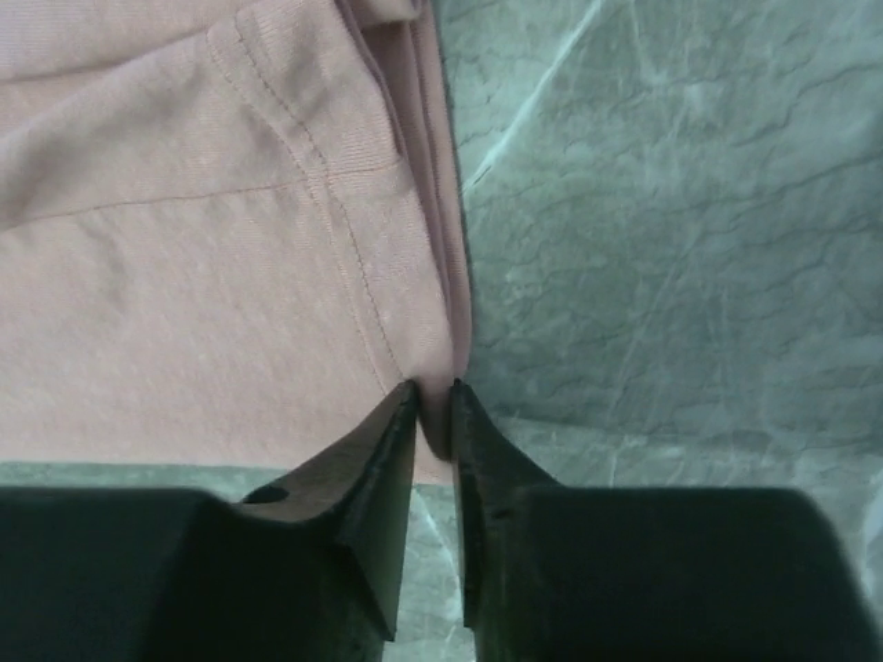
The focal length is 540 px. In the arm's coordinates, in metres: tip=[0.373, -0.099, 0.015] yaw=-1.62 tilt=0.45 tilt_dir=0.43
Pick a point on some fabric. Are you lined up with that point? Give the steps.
Fabric: pixel (235, 255)
Where the gripper would land: (432, 395)
Offset right in the image ≈ -0.053 m
Offset up in the image ≈ 0.036 m
Image right, in the arm's axes = (cos(yaw), sin(yaw)) = (cos(-1.62), sin(-1.62)) = (-0.049, -0.999)
Image up, in the arm's axes = (-sin(yaw), cos(yaw)) = (0.999, -0.049)
Move = offset right × image right + offset up × image up = -0.053 × (-0.049, -0.999) + 0.036 × (0.999, -0.049) = (0.039, 0.051) m
Goal = tip + move = (0.373, -0.099) + (0.039, 0.051) = (0.412, -0.048) m
Distance to move = √(0.039² + 0.051²) = 0.064 m
Lined up (within 0.02 m)? 0.064 ≥ 0.02, so no
